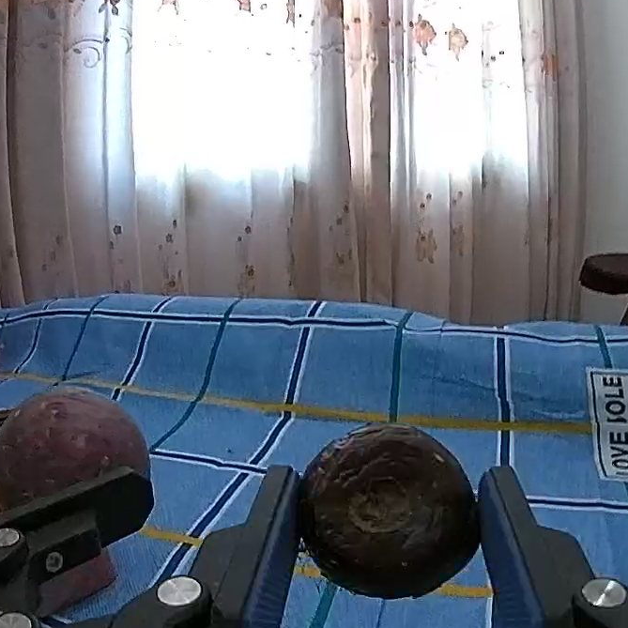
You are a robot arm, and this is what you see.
> I'm curious how wide the dark fruit @ (387,501) is.
It's about 1.4 inches across.
> Checking: how far is the dark fruit @ (387,501) from my camera right now?
Around 4.4 inches.
> What's the camera's distance to the purple round fruit @ (58,438)?
Looks like 5.2 inches.
